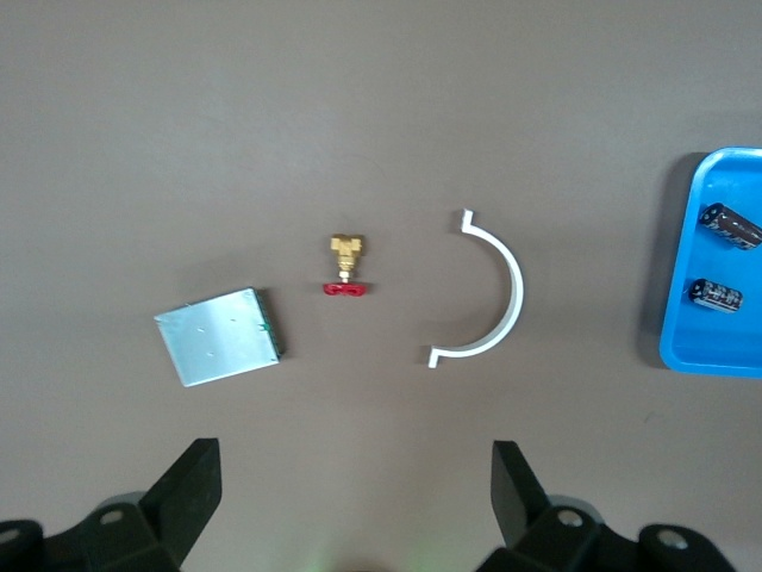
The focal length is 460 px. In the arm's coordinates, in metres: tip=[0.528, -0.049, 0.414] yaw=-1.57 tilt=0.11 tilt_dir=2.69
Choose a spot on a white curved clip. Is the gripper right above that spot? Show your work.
White curved clip: pixel (493, 339)
Going straight down, the gripper lands at: (392, 277)
Offset right in the image ≈ 0.123 m
Offset up in the image ≈ -0.073 m
Image right, in the arm's axes = (cos(yaw), sin(yaw)) = (cos(-1.57), sin(-1.57)) = (0.001, -1.000)
Image up, in the arm's axes = (-sin(yaw), cos(yaw)) = (1.000, 0.001)
Move = offset right × image right + offset up × image up = 0.123 × (0.001, -1.000) + (-0.073) × (1.000, 0.001) = (-0.073, -0.123) m
New position = tip + move = (0.528, -0.049) + (-0.073, -0.123) = (0.455, -0.172) m
Length of the move = √((-0.073)² + (-0.123)²) = 0.143 m
Lined up (within 0.02 m)? 0.143 ≥ 0.02, so no
